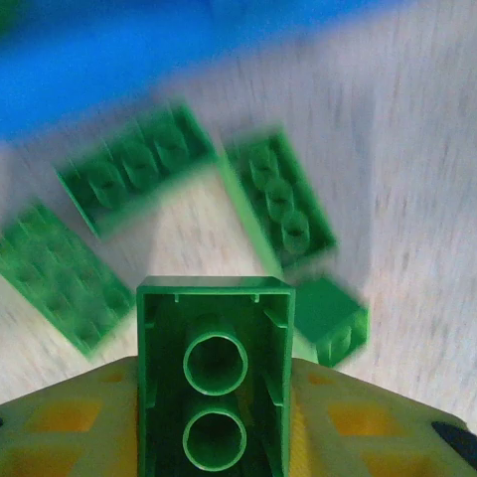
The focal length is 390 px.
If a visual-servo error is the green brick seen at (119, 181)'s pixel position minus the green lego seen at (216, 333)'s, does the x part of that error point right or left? Left
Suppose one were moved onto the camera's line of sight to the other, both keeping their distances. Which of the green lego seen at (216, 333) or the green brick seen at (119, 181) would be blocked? The green brick
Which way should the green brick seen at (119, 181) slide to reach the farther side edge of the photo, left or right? Right
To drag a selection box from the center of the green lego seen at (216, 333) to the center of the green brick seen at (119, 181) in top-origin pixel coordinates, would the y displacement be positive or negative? Negative
